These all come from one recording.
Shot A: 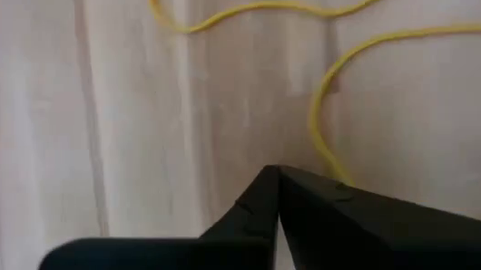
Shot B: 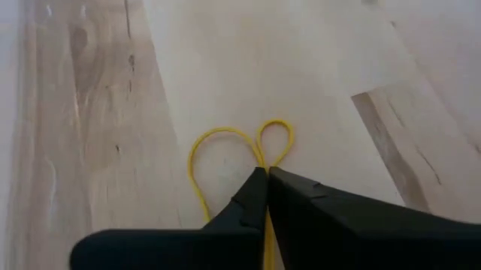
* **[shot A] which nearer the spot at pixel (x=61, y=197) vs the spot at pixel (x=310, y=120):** spot at pixel (x=310, y=120)
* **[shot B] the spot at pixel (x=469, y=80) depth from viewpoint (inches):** 4
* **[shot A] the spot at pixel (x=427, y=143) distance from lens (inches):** 3
